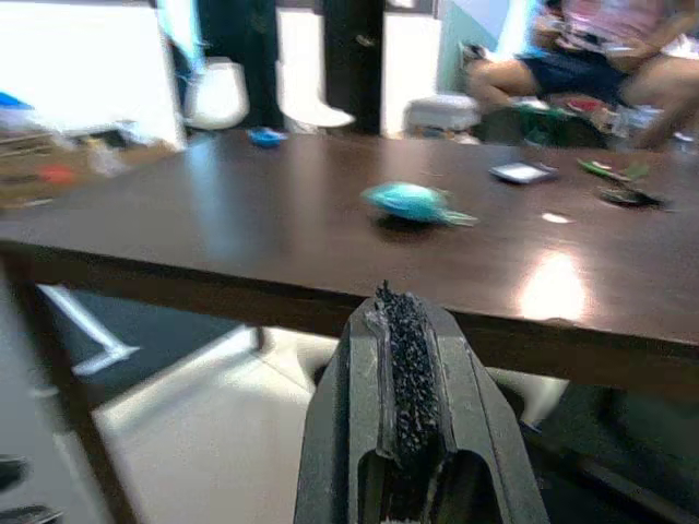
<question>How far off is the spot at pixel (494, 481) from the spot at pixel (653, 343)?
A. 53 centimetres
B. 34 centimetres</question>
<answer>B</answer>
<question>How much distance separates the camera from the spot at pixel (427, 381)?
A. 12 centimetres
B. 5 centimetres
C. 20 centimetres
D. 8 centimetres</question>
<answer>D</answer>
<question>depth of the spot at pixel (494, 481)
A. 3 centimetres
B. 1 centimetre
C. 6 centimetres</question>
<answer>C</answer>
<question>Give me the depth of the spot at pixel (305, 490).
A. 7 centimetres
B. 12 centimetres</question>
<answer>A</answer>
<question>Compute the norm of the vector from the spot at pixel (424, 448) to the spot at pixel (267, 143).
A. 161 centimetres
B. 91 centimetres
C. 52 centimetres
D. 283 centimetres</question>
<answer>B</answer>
